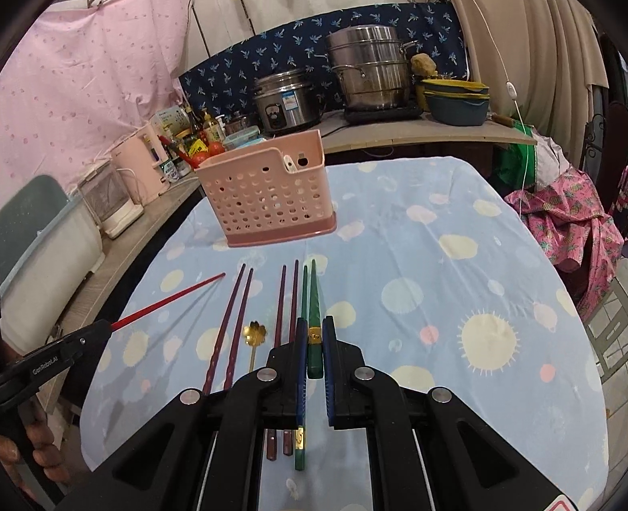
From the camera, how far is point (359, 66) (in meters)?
0.624

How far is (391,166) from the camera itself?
0.497 meters

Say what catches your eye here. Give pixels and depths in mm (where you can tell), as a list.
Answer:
- light blue dotted cloth [454,284]: 245 mm
- green chopstick [314,303]

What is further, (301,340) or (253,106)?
(253,106)

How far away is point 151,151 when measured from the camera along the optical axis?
0.653m

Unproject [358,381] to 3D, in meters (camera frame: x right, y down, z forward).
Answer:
(0.014, 0.039, 0.069)

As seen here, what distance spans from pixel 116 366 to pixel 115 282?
0.191 metres

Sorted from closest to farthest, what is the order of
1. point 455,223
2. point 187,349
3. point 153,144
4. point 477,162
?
point 187,349 → point 455,223 → point 153,144 → point 477,162

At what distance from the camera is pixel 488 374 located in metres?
0.163

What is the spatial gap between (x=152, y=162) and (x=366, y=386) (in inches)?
34.66

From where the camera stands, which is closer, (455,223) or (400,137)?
(455,223)

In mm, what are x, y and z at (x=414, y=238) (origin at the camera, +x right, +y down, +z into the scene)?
(134, -24, 314)

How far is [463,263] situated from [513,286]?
0.070 m

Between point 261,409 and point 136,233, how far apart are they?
2.047ft

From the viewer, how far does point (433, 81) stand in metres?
0.611

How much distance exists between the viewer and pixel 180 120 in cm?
104.1

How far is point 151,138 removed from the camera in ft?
1.980

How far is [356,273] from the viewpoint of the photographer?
0.962 ft
